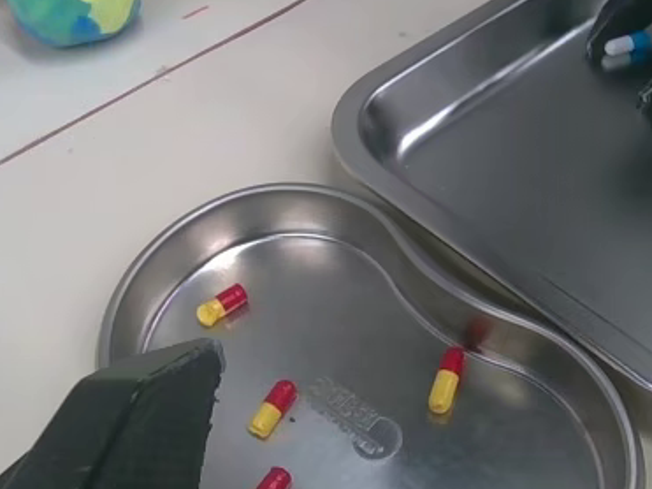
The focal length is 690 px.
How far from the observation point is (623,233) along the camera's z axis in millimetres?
251

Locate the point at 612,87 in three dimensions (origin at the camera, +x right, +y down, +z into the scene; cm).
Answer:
(13.0, -7.1, 30.8)

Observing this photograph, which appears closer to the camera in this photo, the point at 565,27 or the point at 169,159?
the point at 169,159

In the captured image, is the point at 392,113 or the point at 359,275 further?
the point at 392,113

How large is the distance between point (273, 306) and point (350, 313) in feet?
0.091

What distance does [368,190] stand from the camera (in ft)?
0.892

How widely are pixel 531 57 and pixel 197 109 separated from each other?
0.156 metres

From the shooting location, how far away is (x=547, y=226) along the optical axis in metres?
0.258

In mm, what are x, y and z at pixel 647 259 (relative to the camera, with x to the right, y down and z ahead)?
(117, 5, 241)

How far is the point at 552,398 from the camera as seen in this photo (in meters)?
0.205

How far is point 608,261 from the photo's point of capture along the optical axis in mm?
243

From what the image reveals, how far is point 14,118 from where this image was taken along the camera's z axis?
1.093 feet

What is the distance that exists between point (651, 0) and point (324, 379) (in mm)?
240

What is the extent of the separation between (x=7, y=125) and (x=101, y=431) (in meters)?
0.296

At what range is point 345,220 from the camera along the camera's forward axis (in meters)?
0.257

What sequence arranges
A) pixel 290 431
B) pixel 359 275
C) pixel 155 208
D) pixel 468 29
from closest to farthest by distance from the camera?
pixel 290 431, pixel 359 275, pixel 155 208, pixel 468 29

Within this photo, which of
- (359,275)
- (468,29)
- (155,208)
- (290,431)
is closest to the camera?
(290,431)

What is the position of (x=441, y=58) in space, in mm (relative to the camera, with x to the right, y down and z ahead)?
(51, -80, 304)

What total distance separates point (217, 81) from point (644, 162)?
0.636ft

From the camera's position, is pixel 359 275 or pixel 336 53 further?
pixel 336 53

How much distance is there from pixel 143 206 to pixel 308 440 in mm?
123

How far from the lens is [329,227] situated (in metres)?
0.261

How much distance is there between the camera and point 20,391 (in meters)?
0.231
